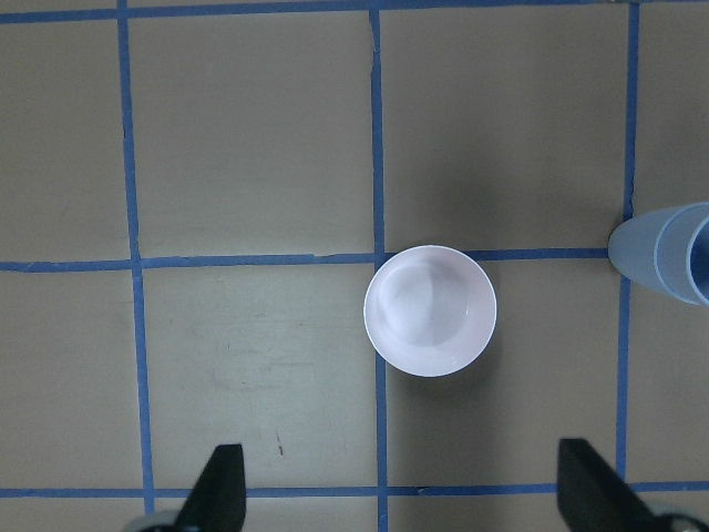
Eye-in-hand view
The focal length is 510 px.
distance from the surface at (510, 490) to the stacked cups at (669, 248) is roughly 11.5 inches
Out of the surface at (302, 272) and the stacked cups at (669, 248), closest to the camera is the stacked cups at (669, 248).
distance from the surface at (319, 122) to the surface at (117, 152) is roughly 7.8 inches
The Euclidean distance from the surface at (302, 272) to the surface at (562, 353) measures 10.6 inches.
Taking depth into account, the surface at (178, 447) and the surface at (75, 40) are 16.2 inches apart.
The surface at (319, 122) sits 19.3 inches from the camera.
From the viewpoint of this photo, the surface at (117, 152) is 19.6 inches away.
